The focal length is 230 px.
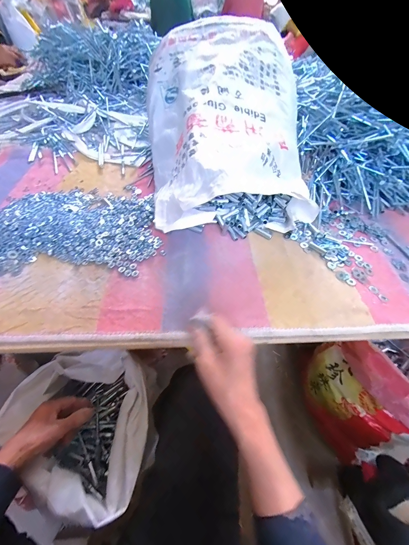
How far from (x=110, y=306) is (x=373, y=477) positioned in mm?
584

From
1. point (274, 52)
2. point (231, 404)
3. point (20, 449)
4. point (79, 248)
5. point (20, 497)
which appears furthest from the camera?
point (274, 52)

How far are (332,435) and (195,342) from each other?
0.691 meters

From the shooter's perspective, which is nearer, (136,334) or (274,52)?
(136,334)

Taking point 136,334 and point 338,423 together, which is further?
point 338,423

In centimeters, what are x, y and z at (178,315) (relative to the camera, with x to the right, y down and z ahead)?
(-4.8, 7.9, 42.1)

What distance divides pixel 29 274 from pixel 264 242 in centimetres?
50.2

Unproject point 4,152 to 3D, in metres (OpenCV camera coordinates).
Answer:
(-0.619, -0.373, 0.719)

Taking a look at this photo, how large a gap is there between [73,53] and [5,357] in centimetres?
134.4

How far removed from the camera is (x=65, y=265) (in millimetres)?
475

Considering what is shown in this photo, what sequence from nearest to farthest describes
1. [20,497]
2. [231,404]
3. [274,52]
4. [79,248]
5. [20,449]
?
[231,404] → [20,449] → [79,248] → [20,497] → [274,52]

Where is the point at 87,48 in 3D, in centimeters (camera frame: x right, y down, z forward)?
(-56.2, -107.4, 111.3)

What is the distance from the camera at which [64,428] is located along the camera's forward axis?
15.02 inches

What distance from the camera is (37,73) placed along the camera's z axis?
113.9 centimetres

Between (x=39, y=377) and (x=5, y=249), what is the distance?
0.871 ft

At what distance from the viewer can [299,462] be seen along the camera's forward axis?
68.4 cm

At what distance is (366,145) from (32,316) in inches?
35.32

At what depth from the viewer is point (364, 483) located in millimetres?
429

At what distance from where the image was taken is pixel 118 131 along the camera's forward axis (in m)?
0.863

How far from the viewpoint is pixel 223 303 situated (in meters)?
0.441

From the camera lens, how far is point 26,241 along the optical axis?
484mm

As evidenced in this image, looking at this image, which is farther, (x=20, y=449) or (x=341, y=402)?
(x=341, y=402)

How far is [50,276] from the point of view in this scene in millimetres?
454
